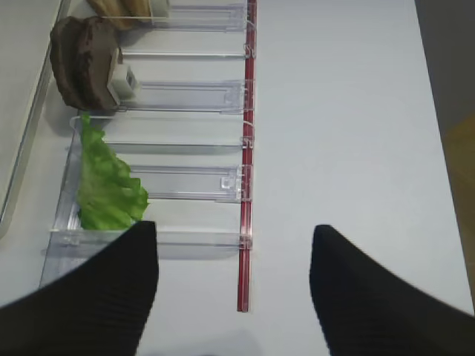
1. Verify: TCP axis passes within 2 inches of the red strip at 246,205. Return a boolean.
false
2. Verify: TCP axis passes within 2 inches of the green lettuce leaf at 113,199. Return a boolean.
false
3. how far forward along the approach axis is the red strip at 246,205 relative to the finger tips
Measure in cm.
It's 21.6 centimeters.
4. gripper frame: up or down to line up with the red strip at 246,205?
Move down.
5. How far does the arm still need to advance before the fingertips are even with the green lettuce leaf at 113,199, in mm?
177 millimeters along the approach axis.
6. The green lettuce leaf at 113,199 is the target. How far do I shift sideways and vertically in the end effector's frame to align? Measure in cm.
Shift 10.8 centimeters left and 7.4 centimeters down.
